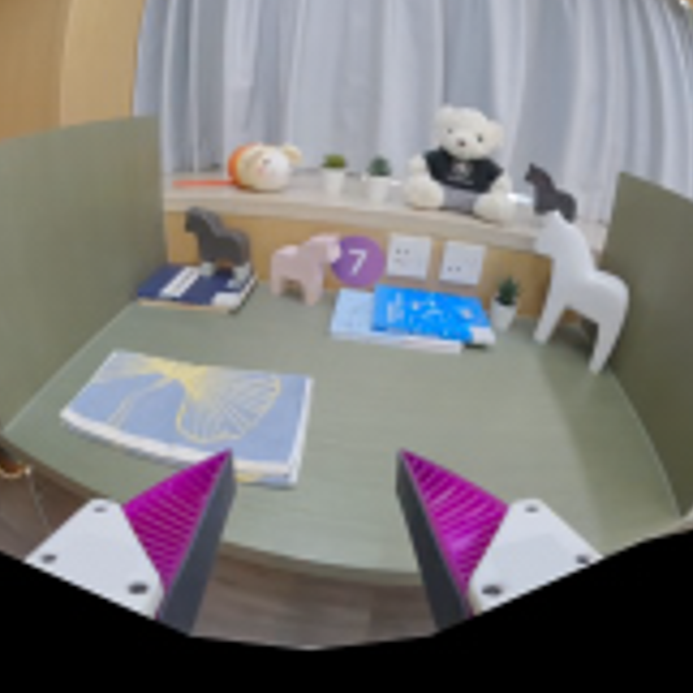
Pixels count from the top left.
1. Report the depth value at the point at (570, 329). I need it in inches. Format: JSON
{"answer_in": 31.0}
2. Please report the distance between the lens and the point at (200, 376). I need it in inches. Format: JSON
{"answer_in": 21.4}
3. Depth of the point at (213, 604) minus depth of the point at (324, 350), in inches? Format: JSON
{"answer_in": 8.5}
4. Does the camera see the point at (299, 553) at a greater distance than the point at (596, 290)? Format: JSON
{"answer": false}
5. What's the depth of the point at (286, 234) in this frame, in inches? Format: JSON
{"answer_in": 30.7}
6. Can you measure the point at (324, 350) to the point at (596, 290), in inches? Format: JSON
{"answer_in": 20.8}
